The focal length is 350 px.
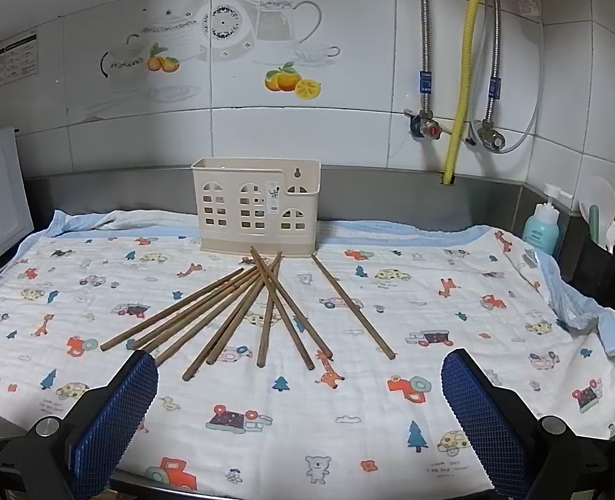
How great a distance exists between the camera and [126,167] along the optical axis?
0.635m

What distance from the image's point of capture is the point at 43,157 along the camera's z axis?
614 mm

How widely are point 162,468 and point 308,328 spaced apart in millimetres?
227

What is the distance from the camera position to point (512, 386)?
315 millimetres

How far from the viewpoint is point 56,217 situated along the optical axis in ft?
2.054

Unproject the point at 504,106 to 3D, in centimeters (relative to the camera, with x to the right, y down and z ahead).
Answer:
(39.6, -28.6, 57.9)

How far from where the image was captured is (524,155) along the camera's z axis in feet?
2.069

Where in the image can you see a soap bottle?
(541, 226)

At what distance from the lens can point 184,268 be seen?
0.519m

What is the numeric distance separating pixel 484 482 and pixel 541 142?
2.120 ft

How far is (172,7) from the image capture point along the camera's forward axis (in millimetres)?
498

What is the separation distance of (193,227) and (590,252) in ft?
2.322

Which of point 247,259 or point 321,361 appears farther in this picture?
point 247,259

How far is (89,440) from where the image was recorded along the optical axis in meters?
0.060

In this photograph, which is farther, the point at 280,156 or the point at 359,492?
the point at 280,156

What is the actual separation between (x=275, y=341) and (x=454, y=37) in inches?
23.80

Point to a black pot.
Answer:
(602, 275)

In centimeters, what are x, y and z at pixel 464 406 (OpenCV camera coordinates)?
(4.7, 4.7, 9.0)

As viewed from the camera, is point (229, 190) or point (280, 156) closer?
point (229, 190)
